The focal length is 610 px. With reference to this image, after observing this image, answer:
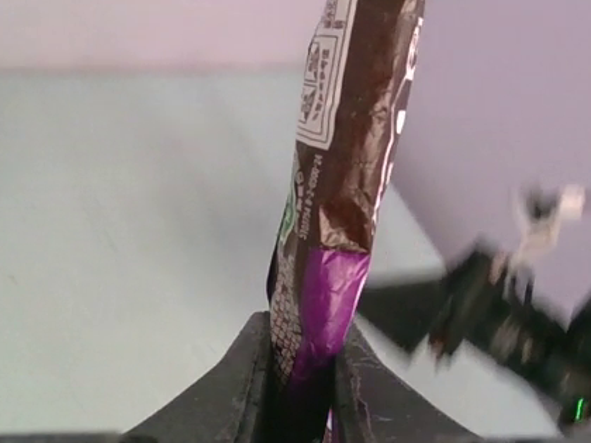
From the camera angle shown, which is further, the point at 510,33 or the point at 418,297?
the point at 510,33

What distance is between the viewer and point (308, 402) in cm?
10.9

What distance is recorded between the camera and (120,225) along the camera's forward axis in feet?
2.120

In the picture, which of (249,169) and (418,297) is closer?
(418,297)

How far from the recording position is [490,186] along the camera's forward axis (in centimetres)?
88.3

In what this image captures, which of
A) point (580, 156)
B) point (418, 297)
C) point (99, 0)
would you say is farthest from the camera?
point (580, 156)

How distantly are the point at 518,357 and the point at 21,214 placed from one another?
0.472 m

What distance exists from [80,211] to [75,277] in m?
0.080

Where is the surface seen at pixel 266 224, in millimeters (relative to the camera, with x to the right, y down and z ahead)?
(-35, 4, 757)

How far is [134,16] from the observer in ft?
2.378

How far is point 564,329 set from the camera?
43.1cm

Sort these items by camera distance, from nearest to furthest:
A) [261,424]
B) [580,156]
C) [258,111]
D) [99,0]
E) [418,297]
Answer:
[261,424], [418,297], [99,0], [580,156], [258,111]

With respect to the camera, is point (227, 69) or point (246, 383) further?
point (227, 69)

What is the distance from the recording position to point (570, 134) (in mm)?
787

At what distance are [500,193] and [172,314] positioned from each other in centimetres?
51.2

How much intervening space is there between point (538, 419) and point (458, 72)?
0.506m

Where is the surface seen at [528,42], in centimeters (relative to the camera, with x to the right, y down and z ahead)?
(31.0, -23.7, 80.8)

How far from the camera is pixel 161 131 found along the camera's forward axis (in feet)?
2.486

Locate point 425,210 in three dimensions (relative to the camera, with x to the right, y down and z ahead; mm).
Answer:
(209, -17, 967)

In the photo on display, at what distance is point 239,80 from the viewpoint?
0.900 metres

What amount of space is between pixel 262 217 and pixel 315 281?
2.161 feet

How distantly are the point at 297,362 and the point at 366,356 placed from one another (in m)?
0.013

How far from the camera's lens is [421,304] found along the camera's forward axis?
0.442 meters
